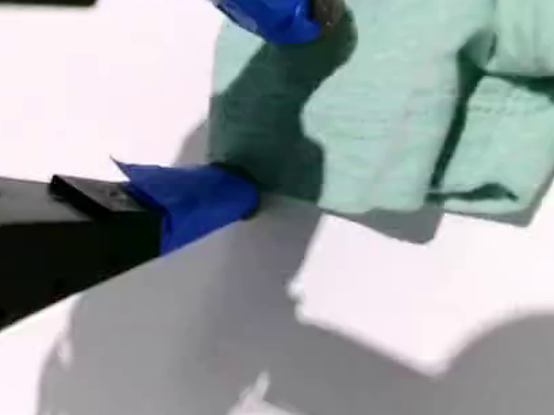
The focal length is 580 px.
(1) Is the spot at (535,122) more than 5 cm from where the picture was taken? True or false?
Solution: True.
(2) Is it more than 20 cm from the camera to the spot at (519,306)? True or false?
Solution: False.
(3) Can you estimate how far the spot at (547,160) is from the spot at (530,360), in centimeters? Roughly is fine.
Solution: 3 cm.
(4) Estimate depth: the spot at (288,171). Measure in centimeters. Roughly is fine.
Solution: 11 cm.
